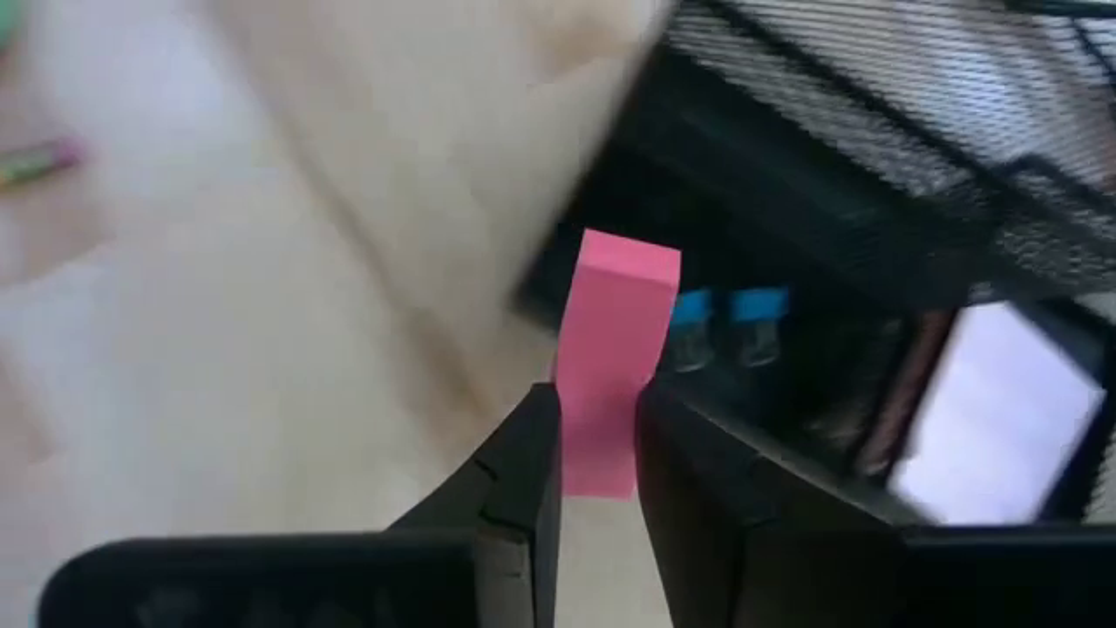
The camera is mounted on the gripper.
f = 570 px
**Question:** Checking: how far is the pink eraser at (625,276) from my camera right now, in inches?
**Answer:** about 3.6 inches

**Question:** Estimate the pink eraser at (625,276)'s real width, not how big it looks in the image. I need it in inches.
**Answer:** about 0.6 inches

**Question:** How long is it, the pink eraser at (625,276), in inches?
**Answer:** about 1.8 inches

